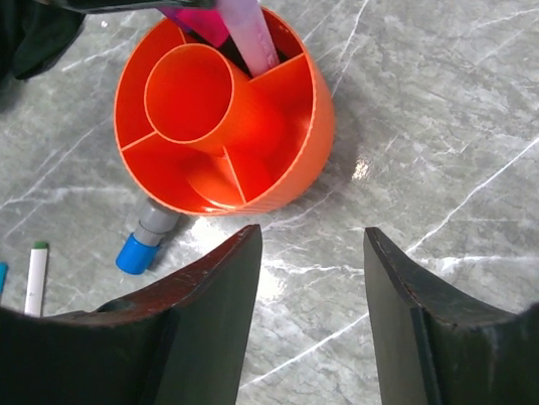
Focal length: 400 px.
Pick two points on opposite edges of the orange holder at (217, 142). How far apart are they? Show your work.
Actual size ~ 15.5 cm
Edges: (115, 126), (332, 104)
Size in the image = sqrt((332 - 115)**2 + (126 - 104)**2) = 218 px
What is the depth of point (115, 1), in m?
0.197
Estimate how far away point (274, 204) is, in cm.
27.7
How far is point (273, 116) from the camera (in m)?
0.285
